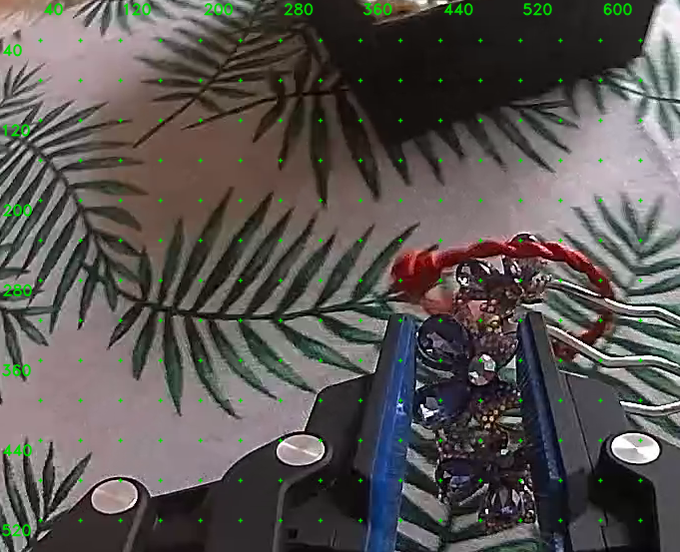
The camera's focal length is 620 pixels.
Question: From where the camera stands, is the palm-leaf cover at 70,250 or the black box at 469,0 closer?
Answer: The black box

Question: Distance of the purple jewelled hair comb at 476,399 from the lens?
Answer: Approx. 11.9 centimeters

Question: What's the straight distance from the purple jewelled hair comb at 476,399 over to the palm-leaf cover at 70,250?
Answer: Approx. 16.0 centimeters

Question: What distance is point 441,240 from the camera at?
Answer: Approx. 19.6 centimeters

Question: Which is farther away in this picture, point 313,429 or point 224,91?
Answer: Point 224,91

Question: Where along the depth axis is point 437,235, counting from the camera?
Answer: Approx. 19.7 centimeters

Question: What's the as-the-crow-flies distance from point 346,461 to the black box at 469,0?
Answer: Approx. 14.9 centimeters

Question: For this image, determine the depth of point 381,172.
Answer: Approx. 21.4 centimeters

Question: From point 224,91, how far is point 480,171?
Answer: Approx. 11.2 centimeters

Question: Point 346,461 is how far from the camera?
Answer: Approx. 8.5 centimeters

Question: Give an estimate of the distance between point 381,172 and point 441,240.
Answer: Approx. 3.6 centimeters

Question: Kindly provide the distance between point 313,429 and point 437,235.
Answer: Approx. 11.7 centimeters

